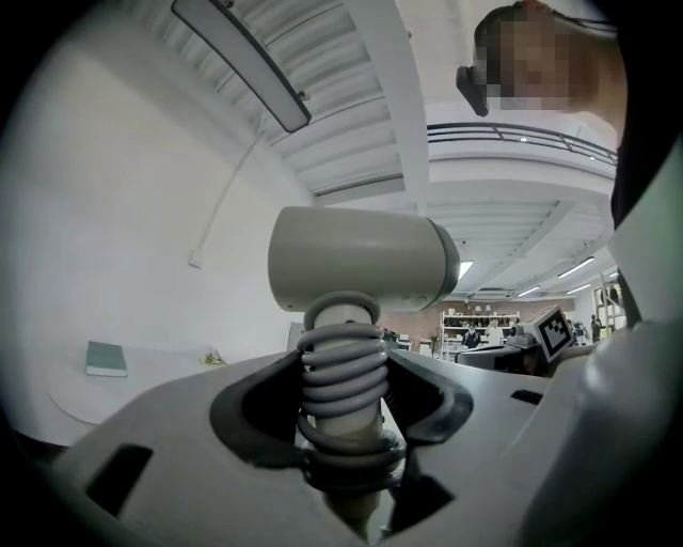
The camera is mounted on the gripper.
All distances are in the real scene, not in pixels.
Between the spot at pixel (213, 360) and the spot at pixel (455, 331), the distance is 660 cm.
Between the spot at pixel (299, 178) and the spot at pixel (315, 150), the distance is 45 cm.
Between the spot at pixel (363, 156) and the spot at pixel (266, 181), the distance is 97 cm.
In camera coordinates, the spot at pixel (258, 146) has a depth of 118 cm.
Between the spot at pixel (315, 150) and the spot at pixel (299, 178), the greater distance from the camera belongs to the spot at pixel (299, 178).
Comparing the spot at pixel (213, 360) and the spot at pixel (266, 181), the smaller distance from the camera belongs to the spot at pixel (213, 360).
